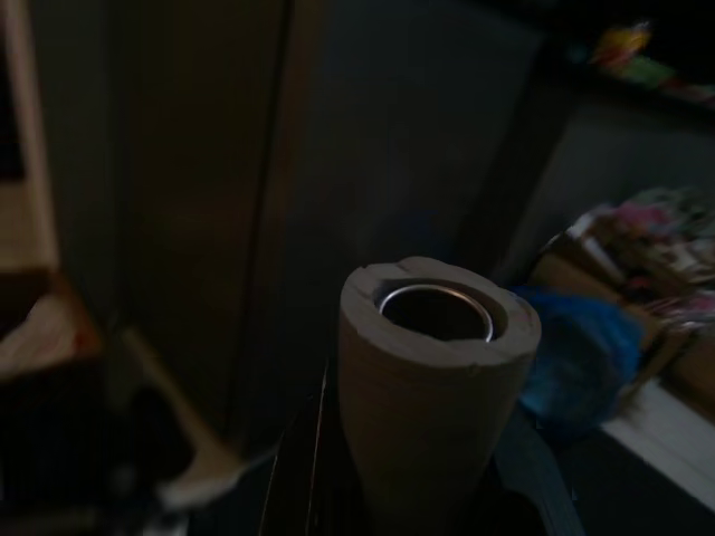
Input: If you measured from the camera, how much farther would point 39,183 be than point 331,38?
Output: 42.0 centimetres.
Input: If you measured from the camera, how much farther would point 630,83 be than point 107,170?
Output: 16.5 centimetres.
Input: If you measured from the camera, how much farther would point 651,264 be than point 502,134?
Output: 30.7 centimetres.
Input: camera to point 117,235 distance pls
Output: 95.0 centimetres.
